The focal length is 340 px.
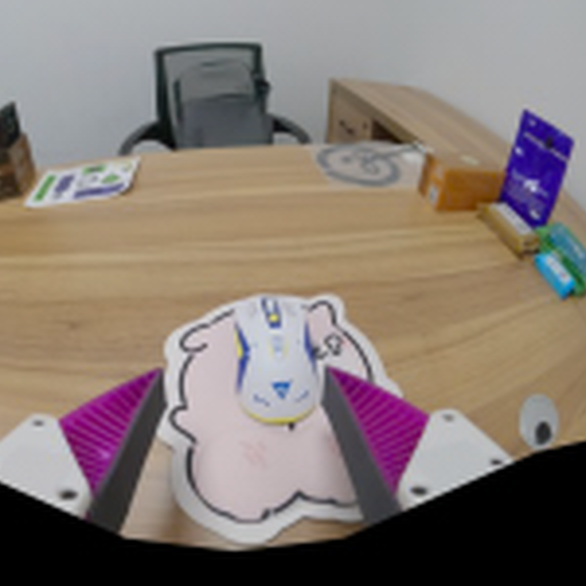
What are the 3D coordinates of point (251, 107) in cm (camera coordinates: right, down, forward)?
(-12.8, -64.7, 106.9)

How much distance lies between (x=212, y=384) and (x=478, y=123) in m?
1.262

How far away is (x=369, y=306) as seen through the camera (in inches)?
14.13

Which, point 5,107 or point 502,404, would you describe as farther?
point 5,107

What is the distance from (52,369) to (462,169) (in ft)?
1.967

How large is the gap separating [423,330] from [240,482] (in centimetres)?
23.2

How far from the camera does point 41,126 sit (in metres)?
1.299

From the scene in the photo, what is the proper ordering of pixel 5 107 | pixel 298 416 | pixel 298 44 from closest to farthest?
1. pixel 298 416
2. pixel 5 107
3. pixel 298 44

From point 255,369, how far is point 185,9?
168.5 cm

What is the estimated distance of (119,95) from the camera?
134.2cm

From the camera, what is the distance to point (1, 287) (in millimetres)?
308

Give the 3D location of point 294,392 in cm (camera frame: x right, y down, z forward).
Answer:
(0.3, 7.5, 25.1)

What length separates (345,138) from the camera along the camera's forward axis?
121.7 cm

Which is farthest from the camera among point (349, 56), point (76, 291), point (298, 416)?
point (349, 56)

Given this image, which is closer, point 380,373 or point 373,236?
point 380,373

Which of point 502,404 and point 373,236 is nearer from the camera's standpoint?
point 502,404

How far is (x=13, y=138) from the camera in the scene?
398mm

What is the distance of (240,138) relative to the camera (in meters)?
1.073

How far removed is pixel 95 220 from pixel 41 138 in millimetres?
1592

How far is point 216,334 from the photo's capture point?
310mm

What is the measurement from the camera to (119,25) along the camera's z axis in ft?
3.562

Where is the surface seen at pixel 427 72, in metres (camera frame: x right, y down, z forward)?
(0.673, -0.961, 1.239)

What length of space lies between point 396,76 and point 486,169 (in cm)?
141.6
